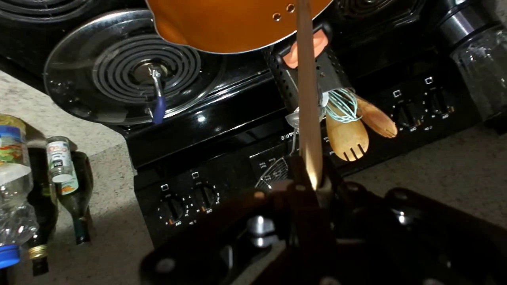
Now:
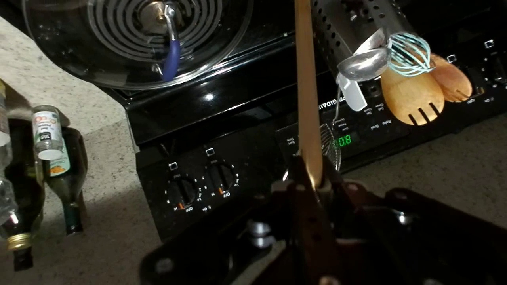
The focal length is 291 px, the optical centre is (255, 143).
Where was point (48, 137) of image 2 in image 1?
[60, 164]
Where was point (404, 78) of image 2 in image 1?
[341, 123]
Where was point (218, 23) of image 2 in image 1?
[199, 71]
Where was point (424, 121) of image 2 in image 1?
[354, 158]
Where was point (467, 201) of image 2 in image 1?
hidden
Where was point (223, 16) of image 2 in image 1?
[203, 66]
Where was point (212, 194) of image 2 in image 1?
[197, 210]
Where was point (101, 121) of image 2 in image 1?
[104, 145]
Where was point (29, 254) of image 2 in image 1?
[45, 261]
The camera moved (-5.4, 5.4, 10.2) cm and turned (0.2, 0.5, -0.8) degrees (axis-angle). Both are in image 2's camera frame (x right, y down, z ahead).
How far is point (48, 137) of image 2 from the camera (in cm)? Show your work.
Match in image 1: (60, 164)
Lens distortion: small
With the camera's turn undone = (60, 164) rotated by (-0.2, -0.5, 0.8) degrees = (56, 162)
Parallax in y = 162 − 137 = 25 px
Pixels from centre = 162 − 143 = 19 px
Depth = (focal length × move down − pixels from centre × move ahead) ÷ parallax = (291 × 5.4 − 19 × 10.2) ÷ 25 = (1571.4 − 193.8) ÷ 25 = 1377.6 ÷ 25 = 55.1 cm
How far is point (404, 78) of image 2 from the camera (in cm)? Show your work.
Match in image 1: (341, 123)
Lens distortion: small
With the camera's turn undone = (341, 123) rotated by (-0.2, -0.5, 0.8) degrees = (338, 125)
Parallax in x = 338 − 404 = -66 px
Pixels from centre = 338 − 255 = 83 px
Depth = (focal length × move right − pixels from centre × move ahead) ÷ parallax = (291 × (-5.4) − 83 × 10.2) ÷ (-66) = (-1571.4 − 846.6) ÷ (-66) = -2418 ÷ (-66) = 36.6 cm
